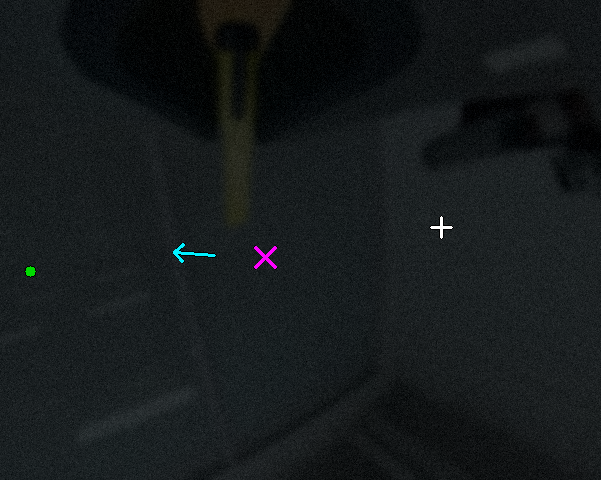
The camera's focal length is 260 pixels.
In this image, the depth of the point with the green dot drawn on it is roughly 46.1cm.
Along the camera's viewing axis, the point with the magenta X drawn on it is 97.1cm out.
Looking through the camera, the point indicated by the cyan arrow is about 73.5cm away.
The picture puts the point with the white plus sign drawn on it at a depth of 139.4cm.
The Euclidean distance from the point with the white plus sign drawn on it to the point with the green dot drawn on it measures 172.2cm.
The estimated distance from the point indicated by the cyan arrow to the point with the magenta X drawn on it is 34.6cm.
